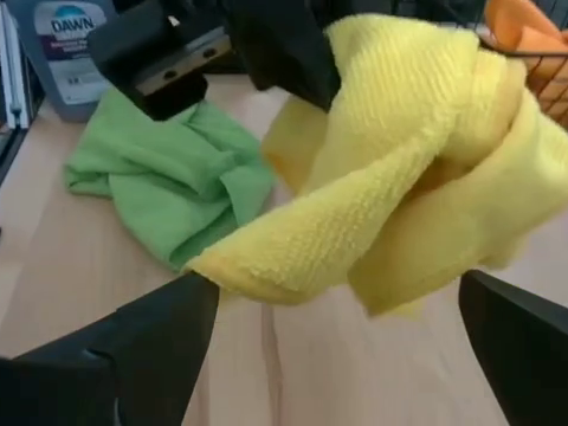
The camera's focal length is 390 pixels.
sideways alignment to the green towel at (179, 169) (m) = left 0.122
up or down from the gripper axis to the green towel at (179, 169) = down
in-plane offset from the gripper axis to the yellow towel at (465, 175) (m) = right 0.034, up 0.029
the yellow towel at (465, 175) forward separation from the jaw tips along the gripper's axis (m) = 0.007
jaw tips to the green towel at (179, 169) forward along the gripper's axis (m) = 0.235
